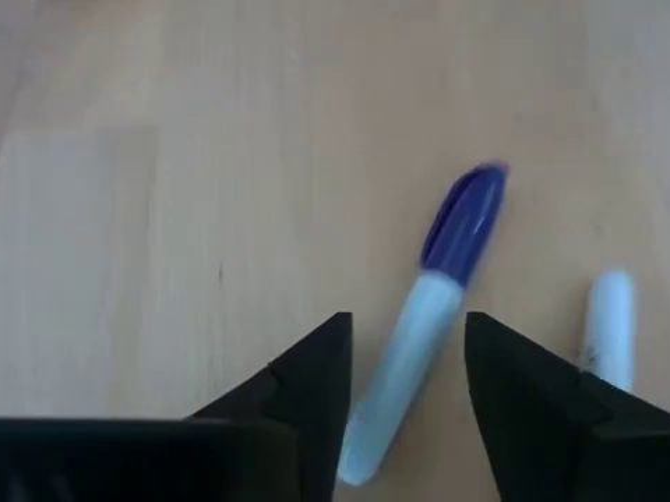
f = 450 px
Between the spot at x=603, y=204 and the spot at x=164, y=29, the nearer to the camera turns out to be the spot at x=603, y=204.
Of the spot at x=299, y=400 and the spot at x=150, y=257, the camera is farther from the spot at x=150, y=257.
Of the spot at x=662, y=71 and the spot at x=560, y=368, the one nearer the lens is the spot at x=560, y=368.
